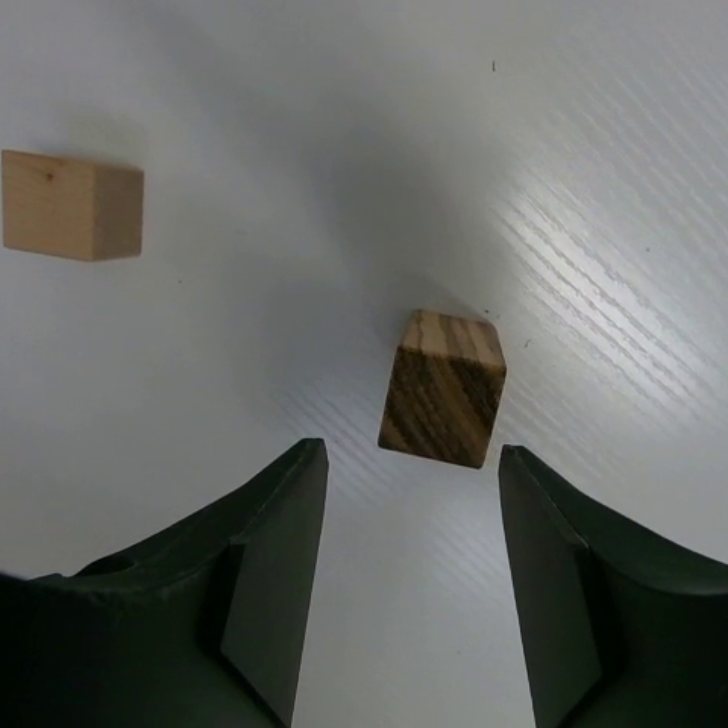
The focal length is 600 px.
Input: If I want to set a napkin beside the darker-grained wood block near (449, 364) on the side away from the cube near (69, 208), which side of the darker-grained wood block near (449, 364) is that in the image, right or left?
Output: Right
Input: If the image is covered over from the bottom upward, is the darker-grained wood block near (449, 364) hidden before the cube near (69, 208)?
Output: Yes
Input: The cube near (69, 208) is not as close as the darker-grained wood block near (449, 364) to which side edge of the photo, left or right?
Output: Right
